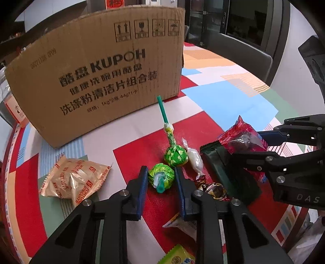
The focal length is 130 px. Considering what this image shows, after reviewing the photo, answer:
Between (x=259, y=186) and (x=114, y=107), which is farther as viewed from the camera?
(x=114, y=107)

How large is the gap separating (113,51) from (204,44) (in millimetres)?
1813

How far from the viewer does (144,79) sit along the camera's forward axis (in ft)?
0.494

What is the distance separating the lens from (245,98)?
0.739ft

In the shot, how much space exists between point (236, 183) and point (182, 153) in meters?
0.072

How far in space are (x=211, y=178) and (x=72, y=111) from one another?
18.5cm

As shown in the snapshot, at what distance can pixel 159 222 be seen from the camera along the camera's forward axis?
0.103m

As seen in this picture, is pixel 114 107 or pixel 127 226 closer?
pixel 127 226

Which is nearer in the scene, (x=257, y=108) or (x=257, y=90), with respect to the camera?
(x=257, y=108)

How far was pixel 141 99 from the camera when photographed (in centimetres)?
17.3

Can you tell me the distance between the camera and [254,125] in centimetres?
17.7

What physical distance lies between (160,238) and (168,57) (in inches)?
8.28

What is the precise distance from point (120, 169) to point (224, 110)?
0.190m

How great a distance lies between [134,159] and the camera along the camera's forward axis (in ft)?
0.473

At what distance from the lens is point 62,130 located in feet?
0.429

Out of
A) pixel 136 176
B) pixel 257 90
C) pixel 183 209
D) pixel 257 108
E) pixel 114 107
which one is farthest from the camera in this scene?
pixel 257 90

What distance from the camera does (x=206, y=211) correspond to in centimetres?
6.0

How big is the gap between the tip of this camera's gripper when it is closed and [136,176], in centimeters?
2.8

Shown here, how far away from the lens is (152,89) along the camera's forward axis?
6.71 inches

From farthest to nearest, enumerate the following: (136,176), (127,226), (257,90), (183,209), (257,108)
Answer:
(257,90), (257,108), (136,176), (127,226), (183,209)

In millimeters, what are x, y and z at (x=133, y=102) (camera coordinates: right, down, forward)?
(-39, -51, 170)

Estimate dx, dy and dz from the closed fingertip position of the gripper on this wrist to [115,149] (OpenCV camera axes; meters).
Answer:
(-0.058, -0.020, 0.021)

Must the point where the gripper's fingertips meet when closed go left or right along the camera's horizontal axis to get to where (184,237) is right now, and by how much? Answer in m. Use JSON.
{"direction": "right", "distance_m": 0.023}

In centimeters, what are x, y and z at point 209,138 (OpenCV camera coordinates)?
(6.6, 0.1, 16.1)

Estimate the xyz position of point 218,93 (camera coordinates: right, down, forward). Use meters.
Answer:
(0.119, -0.092, 0.227)

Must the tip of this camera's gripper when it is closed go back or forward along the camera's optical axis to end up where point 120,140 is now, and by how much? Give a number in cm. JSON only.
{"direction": "forward", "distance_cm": 2.9}

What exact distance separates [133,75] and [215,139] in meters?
0.137
